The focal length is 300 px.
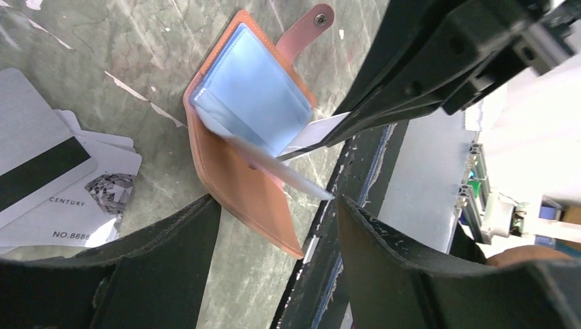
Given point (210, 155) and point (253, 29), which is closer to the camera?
point (210, 155)

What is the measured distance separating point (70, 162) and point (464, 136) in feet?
2.516

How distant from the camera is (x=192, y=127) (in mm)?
162

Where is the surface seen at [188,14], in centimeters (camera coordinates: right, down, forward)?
(-6.3, -9.4, 18.2)

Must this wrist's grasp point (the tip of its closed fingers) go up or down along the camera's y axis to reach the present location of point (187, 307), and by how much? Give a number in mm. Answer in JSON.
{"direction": "down", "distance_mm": 31}

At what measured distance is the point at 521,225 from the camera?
87.6 cm

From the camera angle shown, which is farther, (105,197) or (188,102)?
(188,102)

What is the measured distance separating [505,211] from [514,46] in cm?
98.0

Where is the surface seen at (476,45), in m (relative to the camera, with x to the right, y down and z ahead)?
(0.070, -0.045, 0.110)

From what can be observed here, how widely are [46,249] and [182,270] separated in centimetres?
9.8

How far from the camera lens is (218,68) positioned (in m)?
0.191

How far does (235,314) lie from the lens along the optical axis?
24.1 centimetres

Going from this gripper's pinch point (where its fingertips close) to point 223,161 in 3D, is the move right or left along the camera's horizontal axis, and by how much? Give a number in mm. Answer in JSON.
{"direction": "left", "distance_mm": 32}

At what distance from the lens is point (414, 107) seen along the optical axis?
0.185m

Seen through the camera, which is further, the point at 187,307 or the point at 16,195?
the point at 16,195

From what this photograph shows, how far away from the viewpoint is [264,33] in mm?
227

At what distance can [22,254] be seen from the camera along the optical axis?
138 mm

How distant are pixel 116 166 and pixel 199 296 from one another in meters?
0.089

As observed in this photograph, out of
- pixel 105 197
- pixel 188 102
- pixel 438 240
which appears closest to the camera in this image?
pixel 105 197

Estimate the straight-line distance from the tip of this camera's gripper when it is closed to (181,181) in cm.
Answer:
7.8

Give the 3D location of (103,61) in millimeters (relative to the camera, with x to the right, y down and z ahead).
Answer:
(-97, -55, 153)

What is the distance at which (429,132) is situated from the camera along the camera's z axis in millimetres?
511

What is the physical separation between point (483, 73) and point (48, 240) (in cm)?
23.3

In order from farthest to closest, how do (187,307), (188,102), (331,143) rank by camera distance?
(331,143) → (188,102) → (187,307)

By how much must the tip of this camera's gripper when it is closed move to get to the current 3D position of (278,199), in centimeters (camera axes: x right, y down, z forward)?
(-0.2, 0.7, 7.0)

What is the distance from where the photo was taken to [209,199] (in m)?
0.132

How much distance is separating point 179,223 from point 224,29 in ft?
0.500
